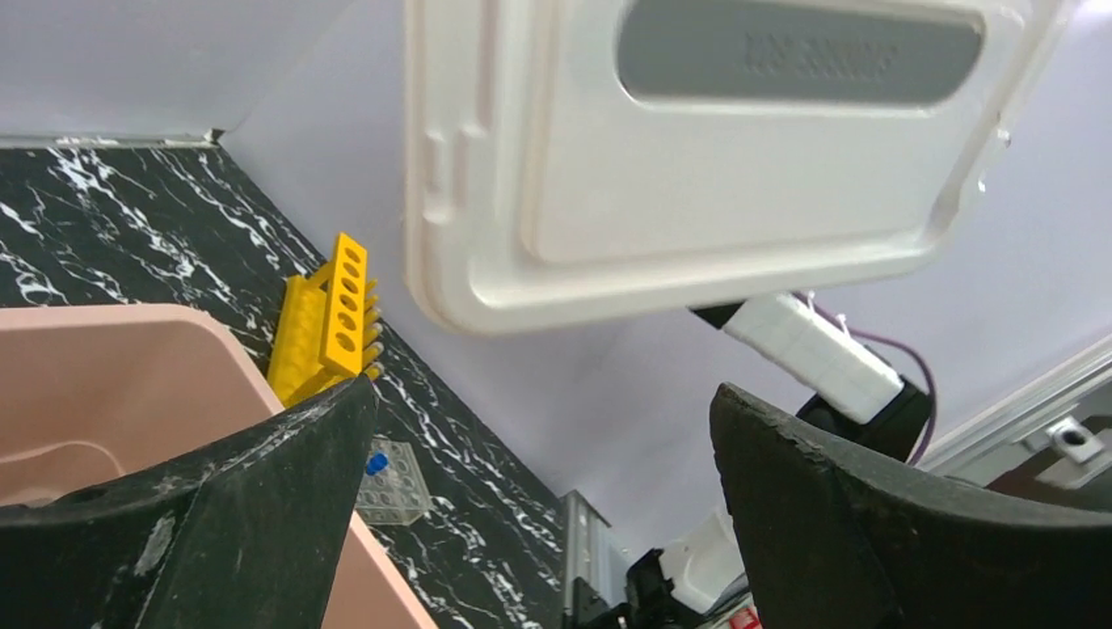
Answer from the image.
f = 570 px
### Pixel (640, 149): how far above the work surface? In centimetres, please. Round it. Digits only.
38

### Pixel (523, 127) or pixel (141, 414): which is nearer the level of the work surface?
pixel (141, 414)

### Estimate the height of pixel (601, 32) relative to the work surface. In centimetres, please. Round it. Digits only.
39

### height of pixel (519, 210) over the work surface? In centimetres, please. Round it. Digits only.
33

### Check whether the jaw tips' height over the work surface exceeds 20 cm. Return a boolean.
true

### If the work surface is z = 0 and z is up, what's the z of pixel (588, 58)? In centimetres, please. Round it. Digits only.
38

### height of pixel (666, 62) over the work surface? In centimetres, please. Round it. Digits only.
40

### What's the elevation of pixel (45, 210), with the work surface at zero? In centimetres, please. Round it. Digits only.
0

